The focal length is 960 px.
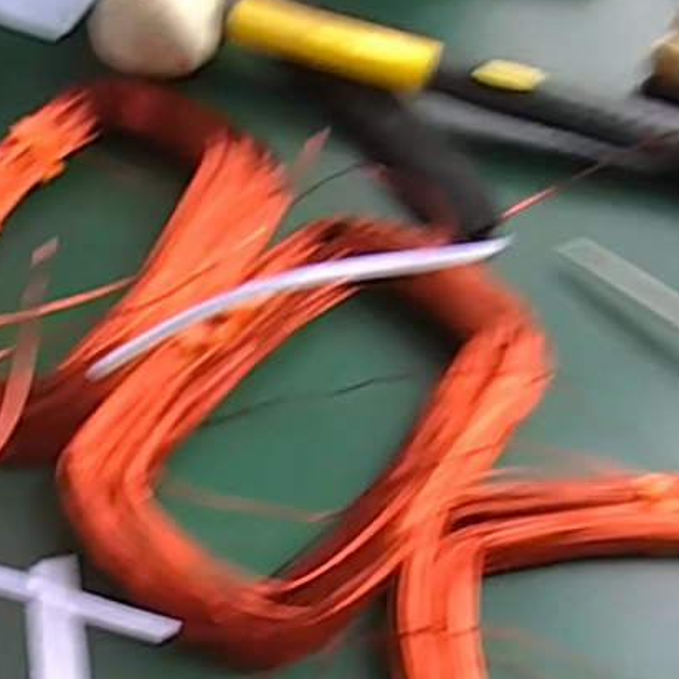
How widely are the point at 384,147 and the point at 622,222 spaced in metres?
0.11

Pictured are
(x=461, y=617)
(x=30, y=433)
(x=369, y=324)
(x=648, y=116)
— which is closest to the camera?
(x=461, y=617)

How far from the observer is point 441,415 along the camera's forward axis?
1.126ft

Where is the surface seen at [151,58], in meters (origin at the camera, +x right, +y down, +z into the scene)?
(-0.083, -0.122, 0.427)

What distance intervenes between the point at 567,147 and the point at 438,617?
0.22m

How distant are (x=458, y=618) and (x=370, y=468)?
0.07 m

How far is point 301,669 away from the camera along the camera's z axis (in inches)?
11.97

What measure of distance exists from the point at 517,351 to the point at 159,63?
20.6 cm

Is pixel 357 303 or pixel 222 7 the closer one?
pixel 357 303

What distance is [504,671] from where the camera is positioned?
0.31 m

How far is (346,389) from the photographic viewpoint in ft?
1.19

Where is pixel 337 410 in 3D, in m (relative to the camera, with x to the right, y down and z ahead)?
(-0.001, 0.027, 0.356)

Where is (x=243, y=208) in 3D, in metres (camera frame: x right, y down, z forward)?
(-0.039, -0.052, 0.390)

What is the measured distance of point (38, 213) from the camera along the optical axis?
40.3 cm

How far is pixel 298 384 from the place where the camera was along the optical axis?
36.3 centimetres

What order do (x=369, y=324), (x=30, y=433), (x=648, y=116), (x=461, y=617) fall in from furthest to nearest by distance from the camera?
1. (x=648, y=116)
2. (x=369, y=324)
3. (x=30, y=433)
4. (x=461, y=617)

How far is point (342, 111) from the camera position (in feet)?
1.43

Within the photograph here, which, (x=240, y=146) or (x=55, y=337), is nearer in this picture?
(x=55, y=337)

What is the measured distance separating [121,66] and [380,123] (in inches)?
4.63

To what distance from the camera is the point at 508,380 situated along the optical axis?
1.142ft

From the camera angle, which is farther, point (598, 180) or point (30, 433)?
point (598, 180)

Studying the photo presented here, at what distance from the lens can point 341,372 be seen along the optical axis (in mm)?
366

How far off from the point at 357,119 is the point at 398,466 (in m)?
0.17
